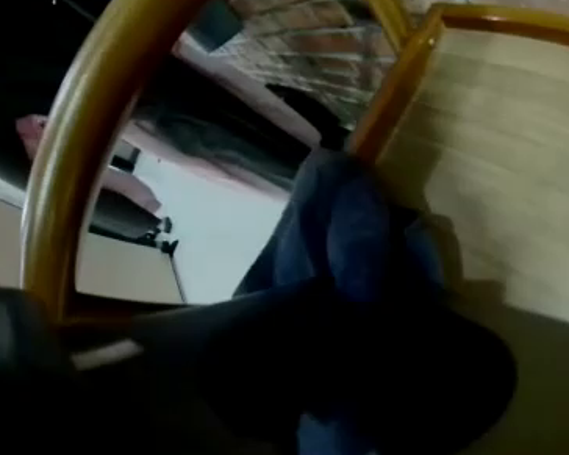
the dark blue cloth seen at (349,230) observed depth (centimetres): 10.2
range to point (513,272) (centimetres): 7.1
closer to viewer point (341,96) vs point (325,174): point (325,174)
